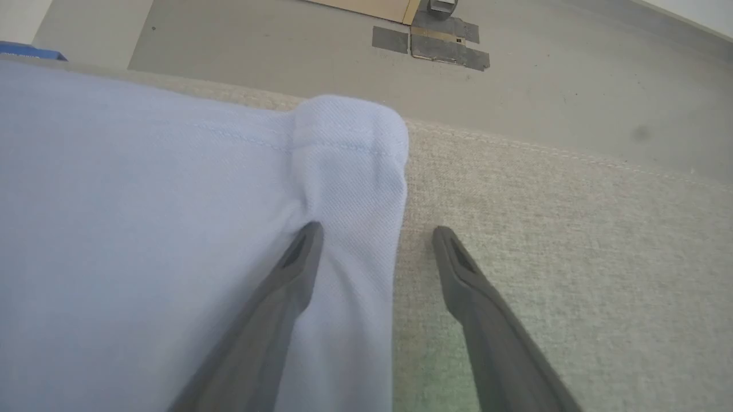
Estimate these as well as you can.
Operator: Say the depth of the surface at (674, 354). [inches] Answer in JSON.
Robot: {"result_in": 4.4}
